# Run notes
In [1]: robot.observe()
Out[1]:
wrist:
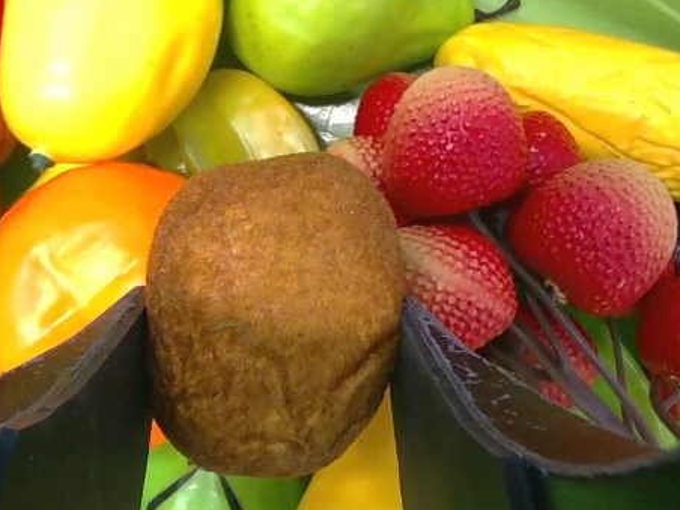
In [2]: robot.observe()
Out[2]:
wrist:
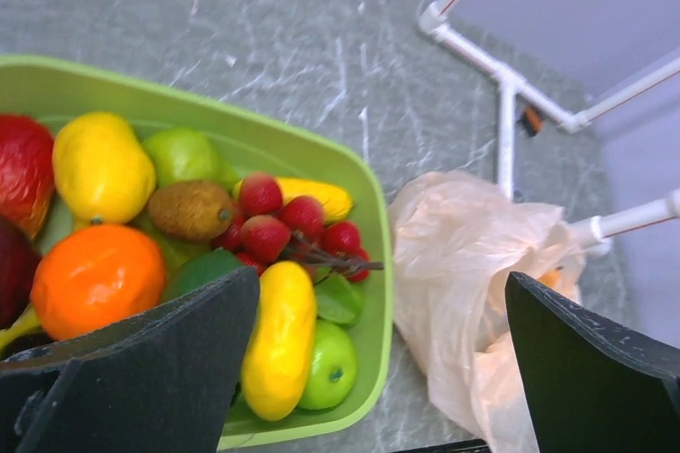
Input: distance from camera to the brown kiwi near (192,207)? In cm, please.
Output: approximately 31.9 cm
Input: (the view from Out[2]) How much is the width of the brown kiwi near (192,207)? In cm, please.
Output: approximately 6.3 cm
